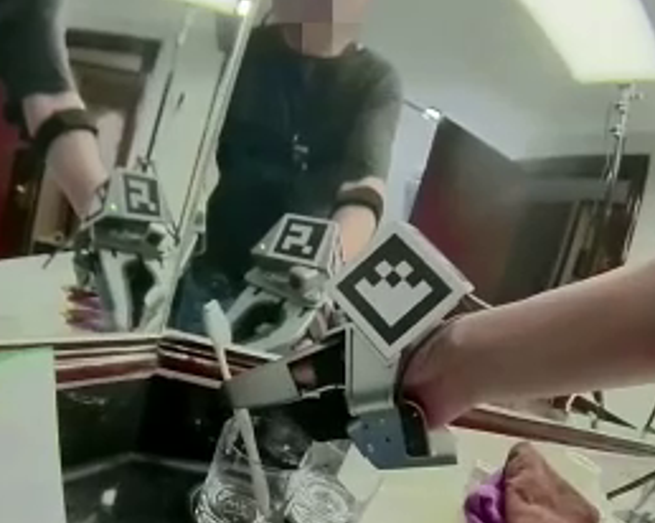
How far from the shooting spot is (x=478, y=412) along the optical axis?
1.588 ft

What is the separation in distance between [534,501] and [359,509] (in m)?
0.171

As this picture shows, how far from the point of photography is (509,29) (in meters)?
1.617

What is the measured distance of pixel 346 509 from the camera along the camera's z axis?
1.027 feet

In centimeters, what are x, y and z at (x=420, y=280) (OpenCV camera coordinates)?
(5.7, 1.1, 24.3)

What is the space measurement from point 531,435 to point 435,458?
393 mm

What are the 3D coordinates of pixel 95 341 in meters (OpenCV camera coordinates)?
(-0.172, 0.057, 0.246)

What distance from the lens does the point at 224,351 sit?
1.107 feet

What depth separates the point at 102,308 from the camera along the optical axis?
0.847ft

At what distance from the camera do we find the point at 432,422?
26.0 centimetres

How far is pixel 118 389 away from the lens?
273mm

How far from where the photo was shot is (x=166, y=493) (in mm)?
278

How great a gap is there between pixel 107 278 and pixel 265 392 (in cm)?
15.1

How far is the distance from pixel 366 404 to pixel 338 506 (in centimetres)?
14.8

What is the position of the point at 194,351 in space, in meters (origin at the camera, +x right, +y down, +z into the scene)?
(-0.118, 0.080, 0.323)

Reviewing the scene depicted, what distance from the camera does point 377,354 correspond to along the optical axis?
0.797 ft

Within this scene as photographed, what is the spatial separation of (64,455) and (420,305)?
0.298 meters

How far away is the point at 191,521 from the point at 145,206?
271 millimetres
